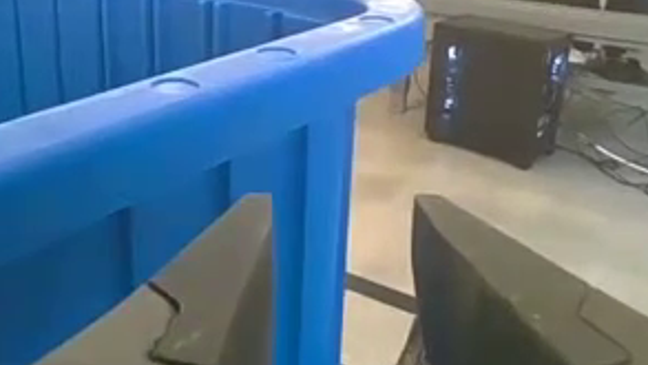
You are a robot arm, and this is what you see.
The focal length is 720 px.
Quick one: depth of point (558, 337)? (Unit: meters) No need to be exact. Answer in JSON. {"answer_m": 0.07}
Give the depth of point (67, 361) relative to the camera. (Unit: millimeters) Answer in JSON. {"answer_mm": 62}
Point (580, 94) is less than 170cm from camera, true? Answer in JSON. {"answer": false}
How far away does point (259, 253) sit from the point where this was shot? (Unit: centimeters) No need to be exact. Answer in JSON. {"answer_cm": 9}
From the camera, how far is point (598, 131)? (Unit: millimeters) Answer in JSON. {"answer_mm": 2875}
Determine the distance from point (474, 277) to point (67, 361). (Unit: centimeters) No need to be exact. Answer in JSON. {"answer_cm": 4}
